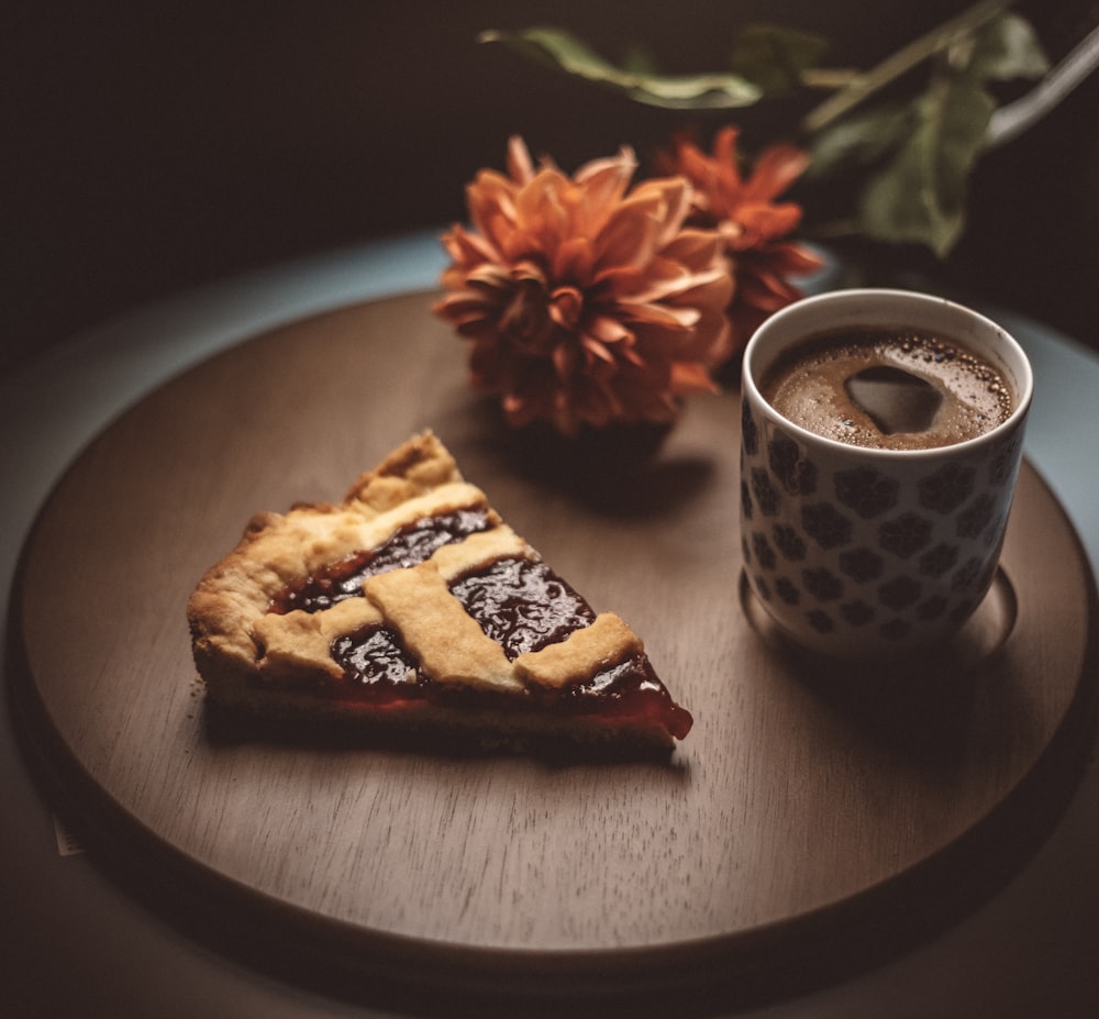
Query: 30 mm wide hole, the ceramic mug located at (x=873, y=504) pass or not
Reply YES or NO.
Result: NO
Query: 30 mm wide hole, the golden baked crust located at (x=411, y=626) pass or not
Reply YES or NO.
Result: NO
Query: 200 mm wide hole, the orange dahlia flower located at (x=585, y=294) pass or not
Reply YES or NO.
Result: YES
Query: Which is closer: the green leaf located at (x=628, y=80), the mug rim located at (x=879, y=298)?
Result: The mug rim is closer.
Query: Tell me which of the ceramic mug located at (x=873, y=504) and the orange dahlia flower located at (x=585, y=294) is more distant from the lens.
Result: That would be the orange dahlia flower.
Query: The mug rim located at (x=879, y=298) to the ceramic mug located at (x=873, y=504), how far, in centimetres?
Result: Around 6.6 cm.
